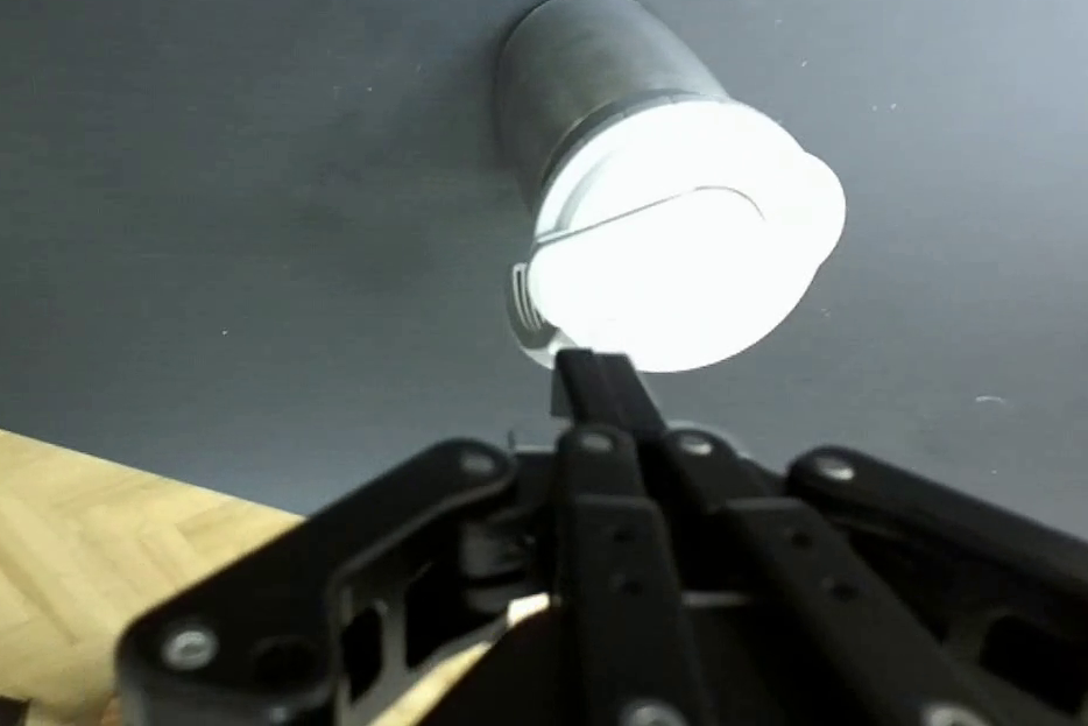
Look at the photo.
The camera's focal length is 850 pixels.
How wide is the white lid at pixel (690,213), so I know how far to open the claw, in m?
0.088 meters.
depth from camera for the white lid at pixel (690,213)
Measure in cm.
24.7 centimeters.
